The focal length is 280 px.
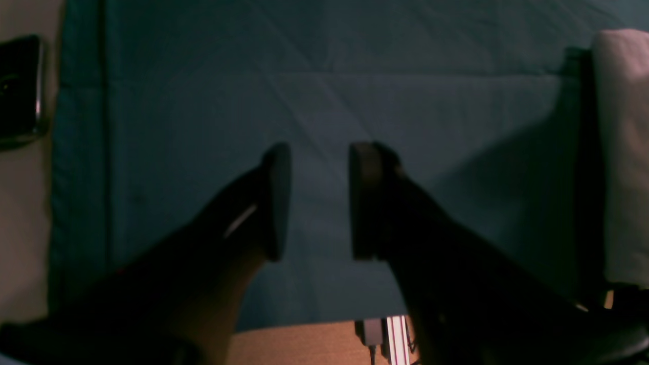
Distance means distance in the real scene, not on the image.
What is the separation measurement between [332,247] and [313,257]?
0.01 m

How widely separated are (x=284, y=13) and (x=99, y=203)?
0.586 feet

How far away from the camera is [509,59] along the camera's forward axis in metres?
0.21

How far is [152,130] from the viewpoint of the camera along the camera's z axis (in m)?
0.19

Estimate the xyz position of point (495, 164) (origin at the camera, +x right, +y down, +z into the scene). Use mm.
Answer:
(127, -13, 204)

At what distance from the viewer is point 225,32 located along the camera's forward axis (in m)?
0.19

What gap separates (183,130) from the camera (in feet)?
0.62

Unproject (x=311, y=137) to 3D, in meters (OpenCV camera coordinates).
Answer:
(-0.009, -0.031, 0.195)

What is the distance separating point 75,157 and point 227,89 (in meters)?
0.11

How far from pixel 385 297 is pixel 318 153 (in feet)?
0.37

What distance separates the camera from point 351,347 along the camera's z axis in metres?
0.19

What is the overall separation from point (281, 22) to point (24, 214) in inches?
8.32

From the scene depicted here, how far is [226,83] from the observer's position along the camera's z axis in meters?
0.19

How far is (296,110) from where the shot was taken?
195mm

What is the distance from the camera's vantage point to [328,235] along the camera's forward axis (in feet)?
0.63

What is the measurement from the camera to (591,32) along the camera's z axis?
21.5 cm

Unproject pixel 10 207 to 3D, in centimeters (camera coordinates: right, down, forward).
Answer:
(-20.2, 1.6, 17.8)

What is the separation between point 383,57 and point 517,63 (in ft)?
0.34
